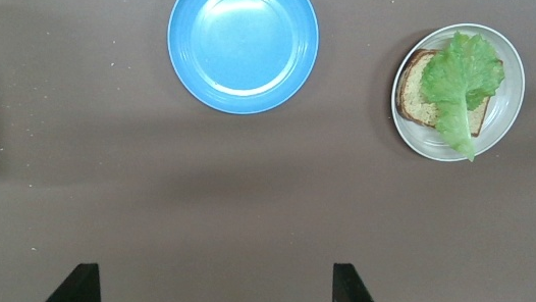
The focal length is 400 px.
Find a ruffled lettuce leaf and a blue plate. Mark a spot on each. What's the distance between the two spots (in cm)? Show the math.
Ruffled lettuce leaf: pixel (465, 73), depth ~ 53.4 cm
Blue plate: pixel (243, 33), depth ~ 53.5 cm
Offset across the image ~ 30.7 cm
Depth offset = 53.5 - 53.4 = 0.1 cm
Distance = sqrt(offset across the image**2 + depth offset**2) = sqrt(30.7**2 + 0.1**2) = 30.7 cm
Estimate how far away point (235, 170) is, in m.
0.585
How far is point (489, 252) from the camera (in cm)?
65.2
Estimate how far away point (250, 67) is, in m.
0.546
